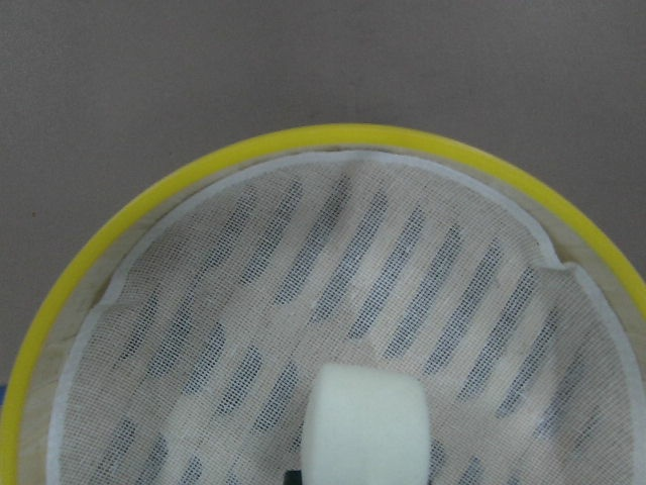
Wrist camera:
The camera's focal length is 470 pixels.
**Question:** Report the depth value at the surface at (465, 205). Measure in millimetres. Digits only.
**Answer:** 170

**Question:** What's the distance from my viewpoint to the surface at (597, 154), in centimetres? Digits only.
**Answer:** 20.0

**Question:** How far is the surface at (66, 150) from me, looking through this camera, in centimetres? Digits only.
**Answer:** 21.1

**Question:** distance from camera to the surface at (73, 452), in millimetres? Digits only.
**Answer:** 172

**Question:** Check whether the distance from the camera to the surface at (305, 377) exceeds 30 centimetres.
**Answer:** no

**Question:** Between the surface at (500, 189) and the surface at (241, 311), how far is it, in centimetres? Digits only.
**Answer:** 10.4

